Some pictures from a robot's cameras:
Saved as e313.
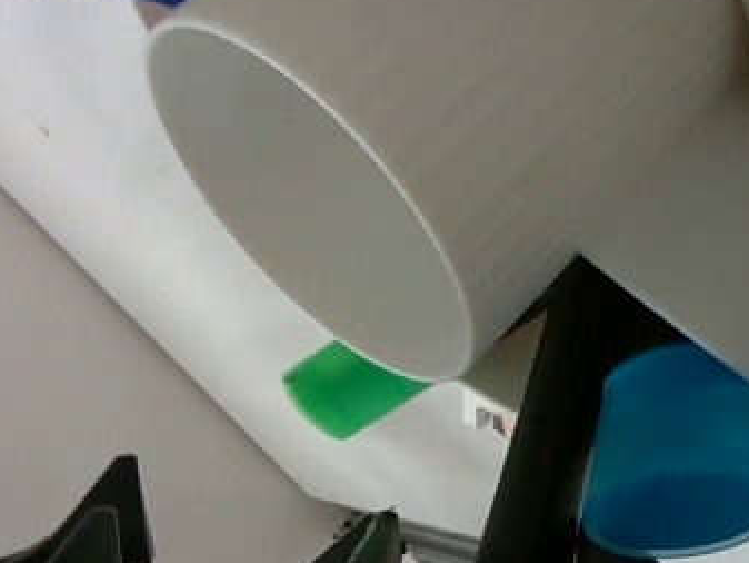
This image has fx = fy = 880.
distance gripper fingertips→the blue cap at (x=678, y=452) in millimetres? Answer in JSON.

{"result_mm": 42}

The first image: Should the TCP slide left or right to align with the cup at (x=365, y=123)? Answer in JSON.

{"result": "left"}

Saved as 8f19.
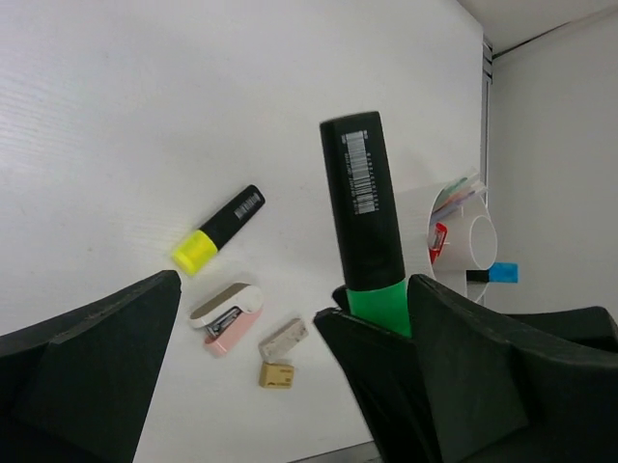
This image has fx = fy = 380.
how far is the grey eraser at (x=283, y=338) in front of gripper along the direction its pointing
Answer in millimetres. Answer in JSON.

{"result_mm": 80}

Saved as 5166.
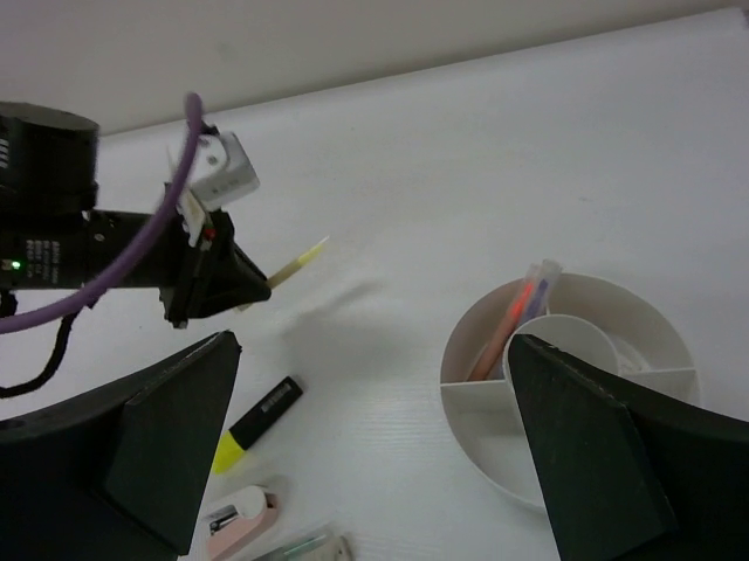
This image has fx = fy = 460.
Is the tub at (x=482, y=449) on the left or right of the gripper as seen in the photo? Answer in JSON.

{"result": "right"}

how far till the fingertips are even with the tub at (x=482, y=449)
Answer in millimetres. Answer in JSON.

{"result_mm": 49}

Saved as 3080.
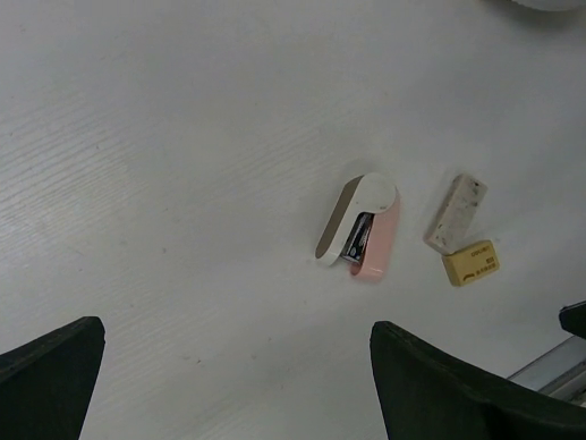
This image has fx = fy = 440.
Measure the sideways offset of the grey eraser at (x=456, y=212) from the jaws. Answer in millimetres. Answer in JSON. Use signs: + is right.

{"right_mm": 143}

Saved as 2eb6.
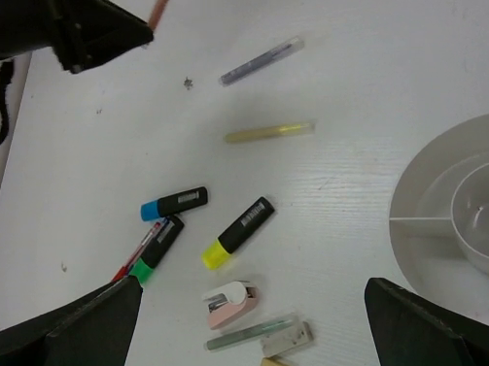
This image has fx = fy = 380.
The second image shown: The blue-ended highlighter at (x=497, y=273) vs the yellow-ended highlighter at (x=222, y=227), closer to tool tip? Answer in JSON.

{"result": "yellow-ended highlighter"}

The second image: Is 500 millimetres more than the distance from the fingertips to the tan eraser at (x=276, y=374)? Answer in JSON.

{"result": true}

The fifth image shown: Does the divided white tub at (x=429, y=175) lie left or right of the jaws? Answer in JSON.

{"result": "right"}

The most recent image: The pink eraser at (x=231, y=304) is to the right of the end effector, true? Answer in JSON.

{"result": false}

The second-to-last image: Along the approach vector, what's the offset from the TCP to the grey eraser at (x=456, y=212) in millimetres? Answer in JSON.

{"result_mm": 141}

